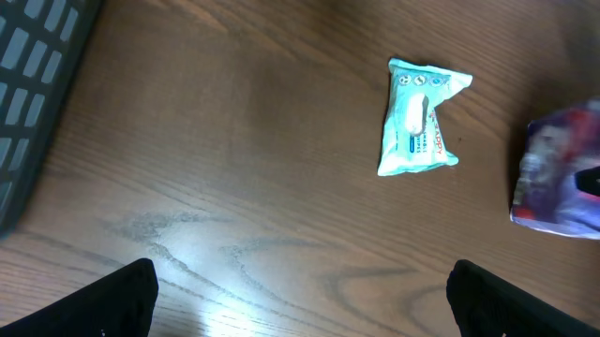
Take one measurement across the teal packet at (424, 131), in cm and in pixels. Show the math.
Physical size ≈ 12.0 cm
Opposite edges: (420, 171), (431, 66)
Size in pixels = √((431 - 420)² + (171 - 66)²) = 106 px
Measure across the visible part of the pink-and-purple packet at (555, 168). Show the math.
Physical size ≈ 13.2 cm
Opposite edges: (555, 113), (555, 233)
Size in pixels = 233 - 113 = 120 px
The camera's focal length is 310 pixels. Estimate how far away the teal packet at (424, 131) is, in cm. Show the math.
Depth = focal length · physical size / size in pixels = 310 · 12.0 / 106 = 35.1 cm
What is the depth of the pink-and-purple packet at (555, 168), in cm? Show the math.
Depth = focal length · physical size / size in pixels = 310 · 13.2 / 120 = 34.1 cm
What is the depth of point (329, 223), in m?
0.336
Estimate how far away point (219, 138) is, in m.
0.312
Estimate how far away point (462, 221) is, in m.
0.366
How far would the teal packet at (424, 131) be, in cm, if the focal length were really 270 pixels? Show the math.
Depth = focal length · physical size / size in pixels = 270 · 12.0 / 106 = 30.6 cm
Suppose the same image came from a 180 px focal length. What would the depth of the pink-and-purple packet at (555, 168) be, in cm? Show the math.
Depth = focal length · physical size / size in pixels = 180 · 13.2 / 120 = 19.8 cm
